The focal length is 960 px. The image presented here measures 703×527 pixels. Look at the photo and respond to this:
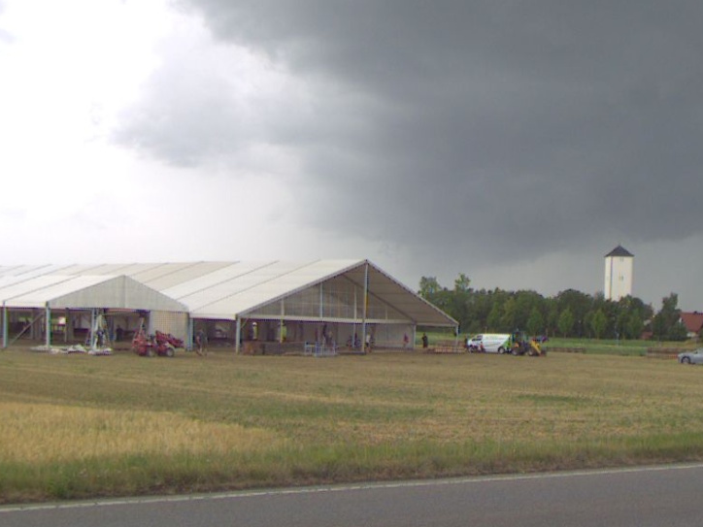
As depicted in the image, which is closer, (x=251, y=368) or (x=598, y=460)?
(x=598, y=460)

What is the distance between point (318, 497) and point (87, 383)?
25223 mm

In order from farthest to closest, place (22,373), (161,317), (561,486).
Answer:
(161,317), (22,373), (561,486)

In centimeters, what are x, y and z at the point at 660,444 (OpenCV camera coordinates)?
(441, 248, 1346)

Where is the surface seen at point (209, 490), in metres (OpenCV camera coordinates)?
(-1.36, 2.08, 8.99)

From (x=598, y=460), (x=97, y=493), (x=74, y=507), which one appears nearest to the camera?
(x=74, y=507)

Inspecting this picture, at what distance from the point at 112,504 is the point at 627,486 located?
5.38 m

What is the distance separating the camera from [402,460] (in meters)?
11.1

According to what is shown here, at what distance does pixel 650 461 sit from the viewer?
40.0 ft

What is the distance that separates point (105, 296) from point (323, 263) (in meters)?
19.5

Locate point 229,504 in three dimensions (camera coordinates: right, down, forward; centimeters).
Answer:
(-108, 205, 835)

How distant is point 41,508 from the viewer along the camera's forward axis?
802cm

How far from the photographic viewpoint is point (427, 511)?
8231mm

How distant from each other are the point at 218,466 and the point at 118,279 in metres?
59.3

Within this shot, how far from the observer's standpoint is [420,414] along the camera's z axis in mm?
23911

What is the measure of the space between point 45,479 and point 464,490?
412 cm

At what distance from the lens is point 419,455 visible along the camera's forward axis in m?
11.4

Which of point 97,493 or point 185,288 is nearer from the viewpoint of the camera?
point 97,493

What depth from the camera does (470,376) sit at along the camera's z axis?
4510 cm

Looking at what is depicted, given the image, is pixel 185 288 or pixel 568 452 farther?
pixel 185 288

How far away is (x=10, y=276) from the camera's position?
235 feet

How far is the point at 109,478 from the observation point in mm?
9287

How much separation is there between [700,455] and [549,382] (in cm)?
3033
